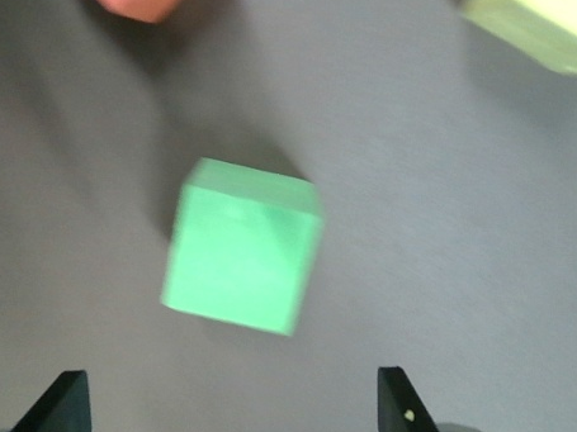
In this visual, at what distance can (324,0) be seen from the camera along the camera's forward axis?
238mm

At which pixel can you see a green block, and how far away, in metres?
(242,246), 0.217 metres

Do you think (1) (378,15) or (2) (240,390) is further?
(2) (240,390)

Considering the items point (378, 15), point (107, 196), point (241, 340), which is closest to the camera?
point (378, 15)

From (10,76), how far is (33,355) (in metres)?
0.17

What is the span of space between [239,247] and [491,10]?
15.5cm

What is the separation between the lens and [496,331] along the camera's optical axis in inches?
11.64

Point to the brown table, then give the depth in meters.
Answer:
(427, 180), 0.268 meters

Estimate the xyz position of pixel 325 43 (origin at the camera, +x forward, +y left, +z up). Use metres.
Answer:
(0.245, -0.018, 0.087)

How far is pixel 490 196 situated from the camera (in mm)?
271

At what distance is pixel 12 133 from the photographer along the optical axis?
10.05 inches

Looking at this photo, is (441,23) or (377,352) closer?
(441,23)

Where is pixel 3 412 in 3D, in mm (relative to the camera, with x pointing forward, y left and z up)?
(311, 184, -127)

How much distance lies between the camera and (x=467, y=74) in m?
0.25

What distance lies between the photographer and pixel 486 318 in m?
0.29

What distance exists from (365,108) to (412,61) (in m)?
0.03

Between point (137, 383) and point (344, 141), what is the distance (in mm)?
195

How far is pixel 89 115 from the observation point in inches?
9.98

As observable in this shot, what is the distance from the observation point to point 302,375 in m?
0.30
